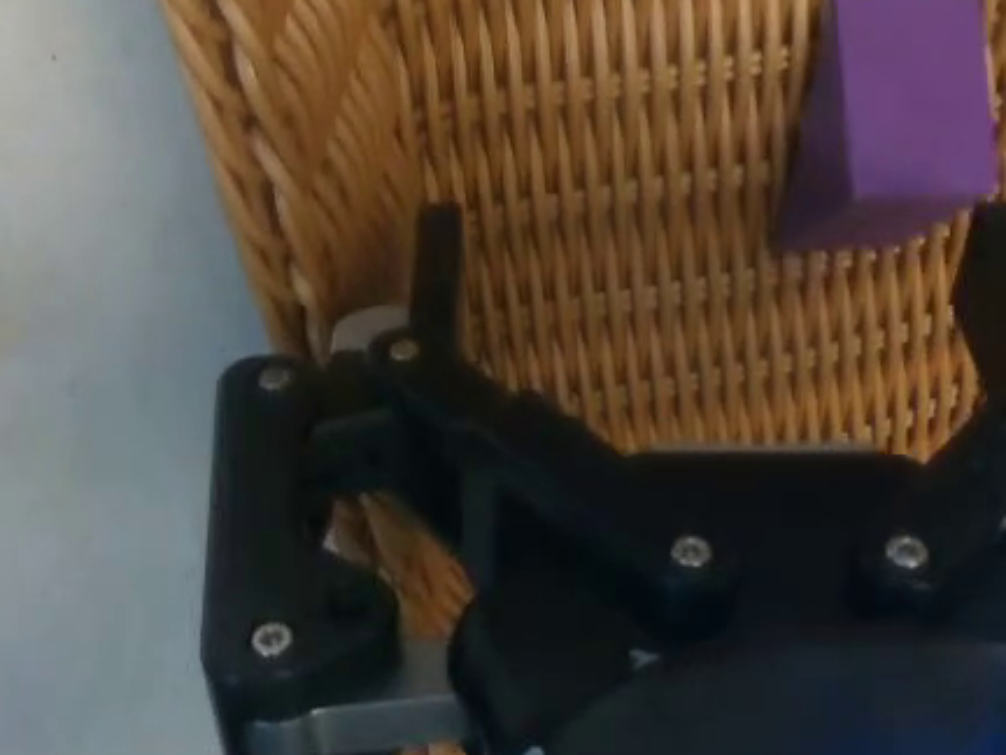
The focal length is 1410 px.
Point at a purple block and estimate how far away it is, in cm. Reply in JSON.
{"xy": [900, 150], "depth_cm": 26.8}
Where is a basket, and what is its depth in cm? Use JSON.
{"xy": [562, 45], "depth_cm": 27.2}
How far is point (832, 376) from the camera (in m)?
0.331
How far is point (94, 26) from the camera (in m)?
0.269
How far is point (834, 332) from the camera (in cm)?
32.4
